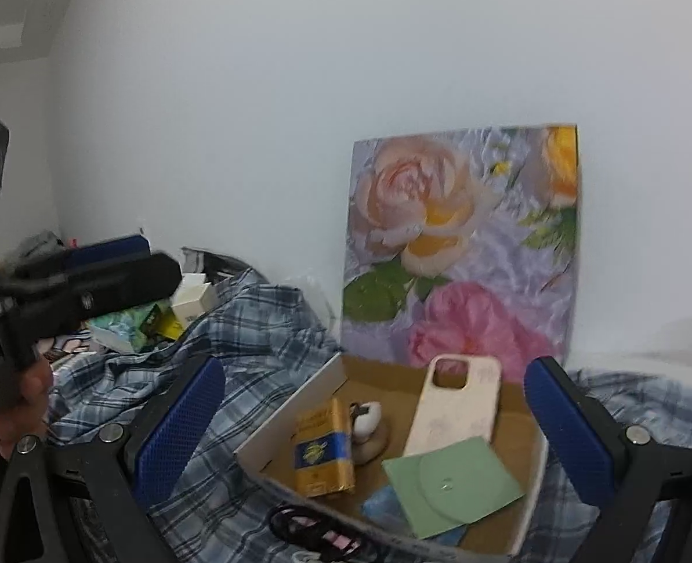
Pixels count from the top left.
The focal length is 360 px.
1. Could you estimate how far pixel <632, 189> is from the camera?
Maybe 30.8 centimetres.
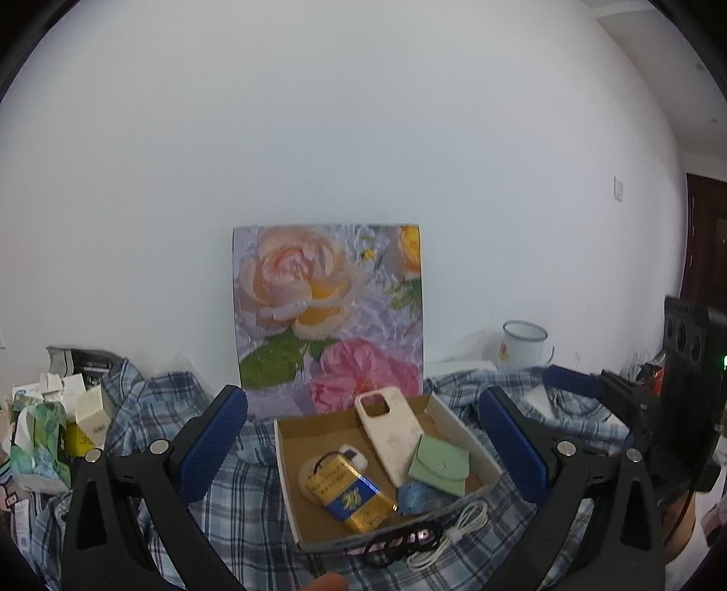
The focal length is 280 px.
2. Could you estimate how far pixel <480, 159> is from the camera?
Maybe 49.3 centimetres.
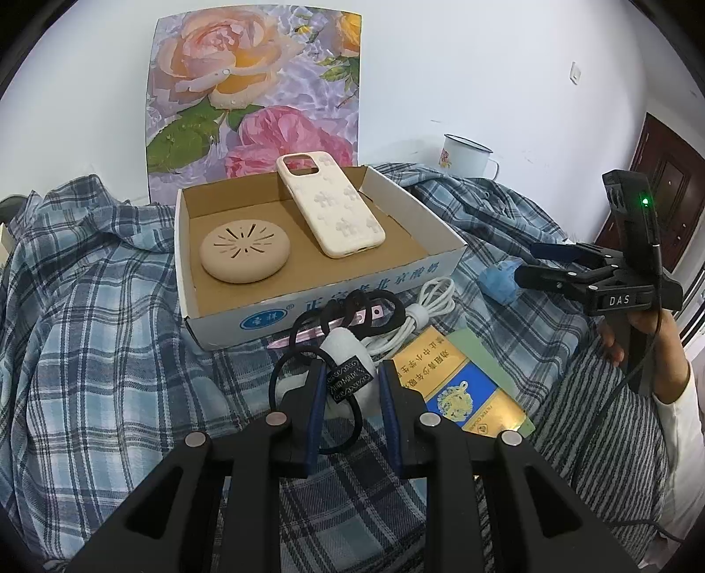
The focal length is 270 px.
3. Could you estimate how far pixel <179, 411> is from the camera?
Maybe 12.8 centimetres.
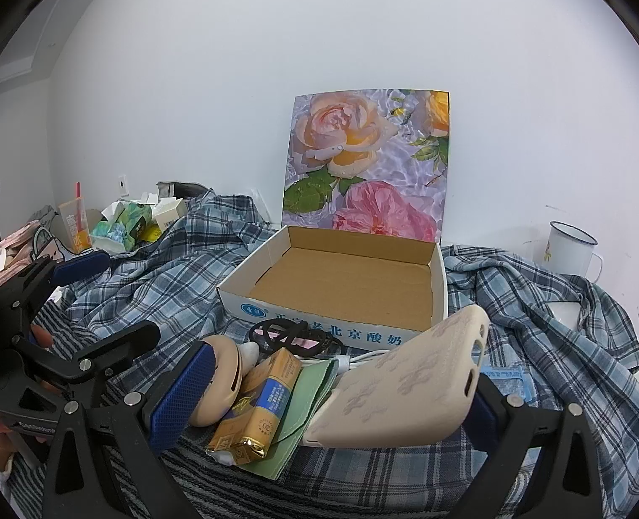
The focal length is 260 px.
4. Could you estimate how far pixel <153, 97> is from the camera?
Maybe 60.3 centimetres.
